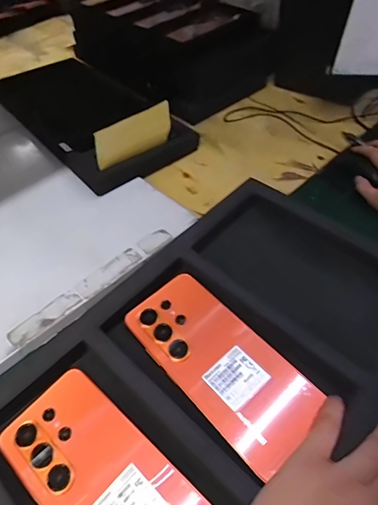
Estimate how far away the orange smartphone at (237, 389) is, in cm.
30.8
